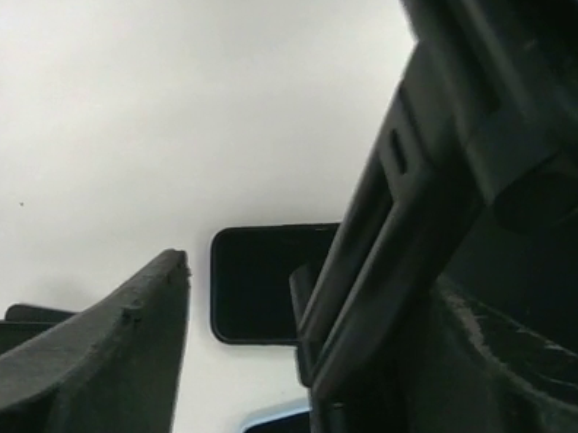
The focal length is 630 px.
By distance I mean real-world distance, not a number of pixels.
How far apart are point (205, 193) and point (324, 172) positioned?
0.273 feet

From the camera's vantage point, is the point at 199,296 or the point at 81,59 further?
the point at 81,59

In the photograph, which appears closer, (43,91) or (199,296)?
(199,296)

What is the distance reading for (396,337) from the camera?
101 mm

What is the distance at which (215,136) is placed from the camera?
17.16 inches

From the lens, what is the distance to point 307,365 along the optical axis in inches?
5.20

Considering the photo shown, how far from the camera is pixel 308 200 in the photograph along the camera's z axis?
417mm

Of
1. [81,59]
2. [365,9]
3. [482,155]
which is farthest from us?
[81,59]

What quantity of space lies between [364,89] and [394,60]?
0.093ft

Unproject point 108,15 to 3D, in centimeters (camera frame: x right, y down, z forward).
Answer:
(-13.4, -15.0, 46.4)

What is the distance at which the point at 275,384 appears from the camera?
40.7 centimetres

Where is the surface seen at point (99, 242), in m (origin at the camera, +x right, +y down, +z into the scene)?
(-0.132, 0.018, 0.444)

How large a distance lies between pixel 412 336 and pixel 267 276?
0.317 metres

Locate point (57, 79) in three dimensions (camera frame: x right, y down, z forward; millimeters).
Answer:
(-172, -102, 467)

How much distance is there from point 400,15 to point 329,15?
0.161 feet

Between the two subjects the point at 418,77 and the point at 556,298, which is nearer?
the point at 418,77

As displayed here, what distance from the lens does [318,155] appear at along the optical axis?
0.420m

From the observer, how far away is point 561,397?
2.65 inches

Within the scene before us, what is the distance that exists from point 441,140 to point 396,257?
2.3 cm

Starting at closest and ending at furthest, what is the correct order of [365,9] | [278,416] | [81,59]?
[278,416]
[365,9]
[81,59]

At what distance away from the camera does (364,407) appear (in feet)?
0.425

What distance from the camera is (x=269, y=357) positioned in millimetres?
410

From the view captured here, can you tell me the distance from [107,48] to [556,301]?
410mm
